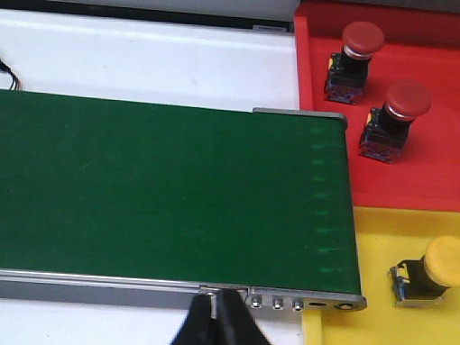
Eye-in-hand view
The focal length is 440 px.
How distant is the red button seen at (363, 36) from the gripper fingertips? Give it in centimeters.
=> About 36.5 centimeters
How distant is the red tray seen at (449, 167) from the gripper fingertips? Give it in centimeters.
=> About 39.6 centimeters
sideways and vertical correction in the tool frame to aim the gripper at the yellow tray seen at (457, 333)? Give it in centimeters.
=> 19.1 centimeters to the right, then 15.1 centimeters down
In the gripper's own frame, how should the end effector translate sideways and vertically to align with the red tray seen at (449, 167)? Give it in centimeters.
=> 22.3 centimeters to the right, then 4.6 centimeters down
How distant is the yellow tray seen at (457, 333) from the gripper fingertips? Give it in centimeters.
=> About 31.7 centimeters
